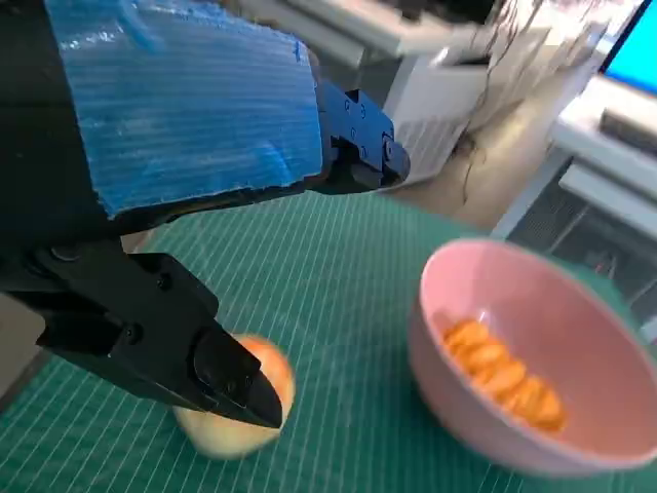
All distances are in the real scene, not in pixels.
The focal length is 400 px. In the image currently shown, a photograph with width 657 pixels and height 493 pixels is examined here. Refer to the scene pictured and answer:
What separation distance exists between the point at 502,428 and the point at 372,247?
252 millimetres

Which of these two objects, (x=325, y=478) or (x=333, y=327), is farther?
(x=333, y=327)

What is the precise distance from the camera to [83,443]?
23.5 centimetres

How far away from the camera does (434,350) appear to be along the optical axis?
252mm

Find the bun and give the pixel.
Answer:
(235, 437)

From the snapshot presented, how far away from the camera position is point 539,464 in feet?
0.779

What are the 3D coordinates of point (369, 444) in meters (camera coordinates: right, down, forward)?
(0.030, 0.140, 0.288)

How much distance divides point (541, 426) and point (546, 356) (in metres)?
0.103

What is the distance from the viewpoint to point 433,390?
0.266m

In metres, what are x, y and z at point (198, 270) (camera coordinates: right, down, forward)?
(-0.113, 0.019, 0.354)

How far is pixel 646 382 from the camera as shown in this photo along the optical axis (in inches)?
12.07

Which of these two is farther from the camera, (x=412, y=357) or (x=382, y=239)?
(x=382, y=239)

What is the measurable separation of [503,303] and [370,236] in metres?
0.160

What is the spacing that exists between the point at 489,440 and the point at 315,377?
0.130 metres

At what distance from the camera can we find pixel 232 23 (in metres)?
0.066

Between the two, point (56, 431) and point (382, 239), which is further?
point (382, 239)

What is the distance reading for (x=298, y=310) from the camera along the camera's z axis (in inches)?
14.07

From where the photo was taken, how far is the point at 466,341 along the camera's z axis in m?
0.313
